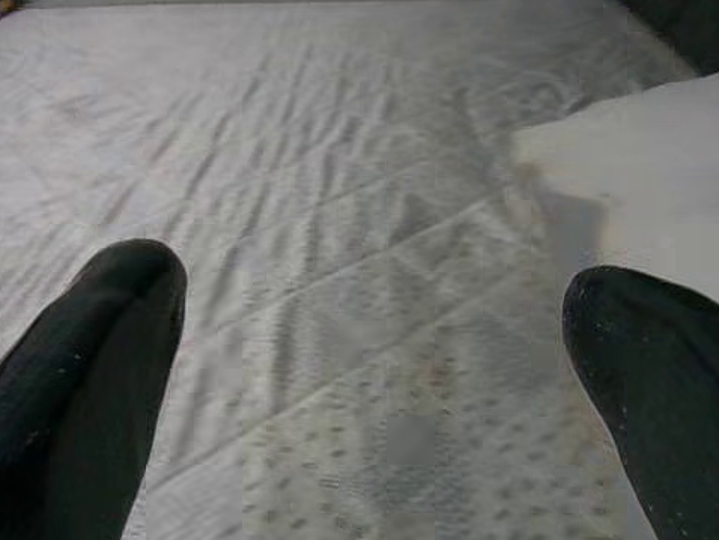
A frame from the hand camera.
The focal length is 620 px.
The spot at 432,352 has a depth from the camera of 461 mm.
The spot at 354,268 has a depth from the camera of 541 mm.
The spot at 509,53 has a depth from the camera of 955 mm.
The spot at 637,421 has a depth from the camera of 85 mm.
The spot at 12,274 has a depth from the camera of 543 mm.
